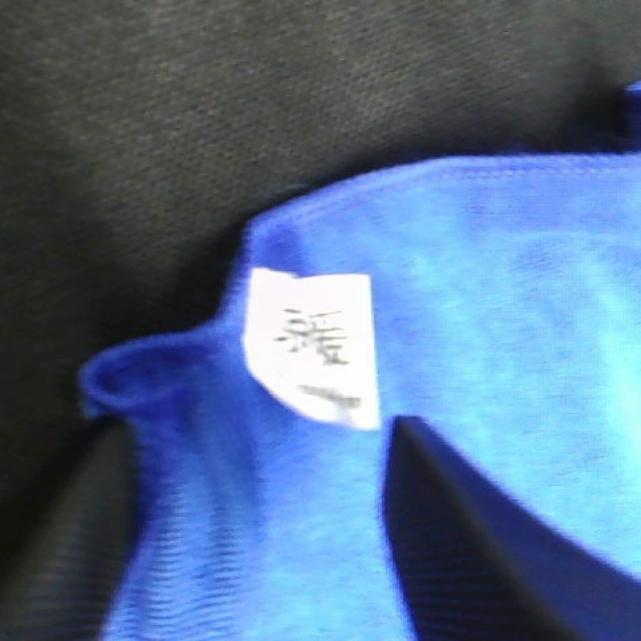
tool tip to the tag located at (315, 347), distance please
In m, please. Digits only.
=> 0.024
